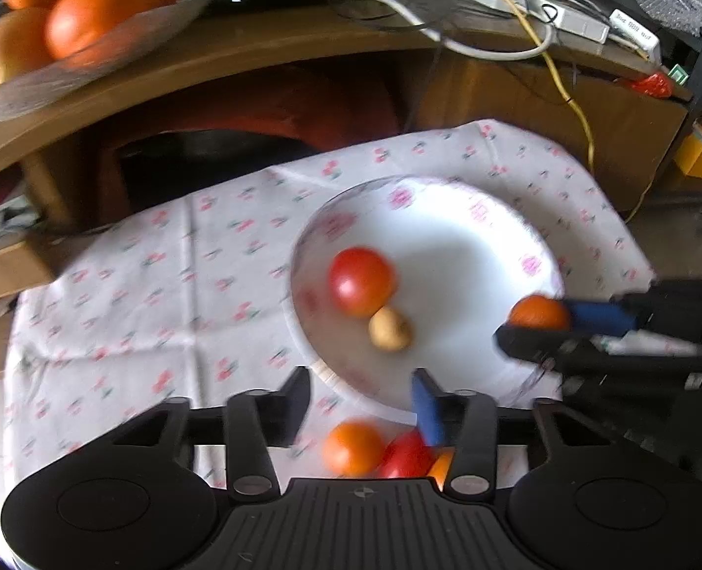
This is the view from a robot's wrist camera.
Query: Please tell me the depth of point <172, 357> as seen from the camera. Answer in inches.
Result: Around 8.9 inches.
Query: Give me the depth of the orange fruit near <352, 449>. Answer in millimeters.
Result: It's about 174 millimeters away.
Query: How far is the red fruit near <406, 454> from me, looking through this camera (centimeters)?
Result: 17.6 centimeters from the camera.
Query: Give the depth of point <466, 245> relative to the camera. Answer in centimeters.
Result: Its depth is about 27.0 centimeters.
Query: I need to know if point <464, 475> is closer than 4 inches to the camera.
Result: Yes.
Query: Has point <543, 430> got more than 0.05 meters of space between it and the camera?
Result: Yes.
